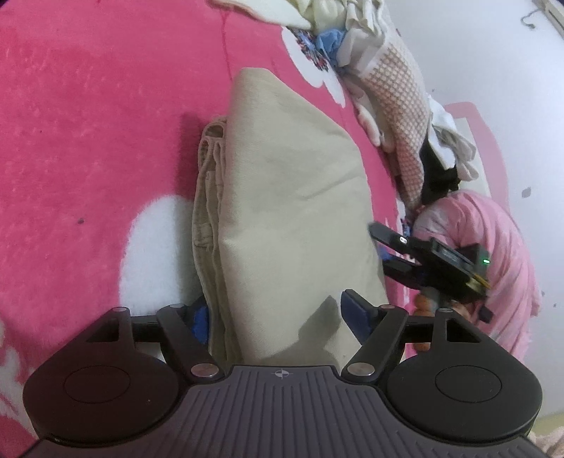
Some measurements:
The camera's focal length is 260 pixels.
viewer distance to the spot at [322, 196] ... 0.166 m
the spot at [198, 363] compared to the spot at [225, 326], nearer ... The spot at [198, 363]
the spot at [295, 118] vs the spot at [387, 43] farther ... The spot at [387, 43]
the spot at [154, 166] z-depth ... 0.119 m
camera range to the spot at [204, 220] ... 0.128 m
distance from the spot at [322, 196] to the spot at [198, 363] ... 0.128 m
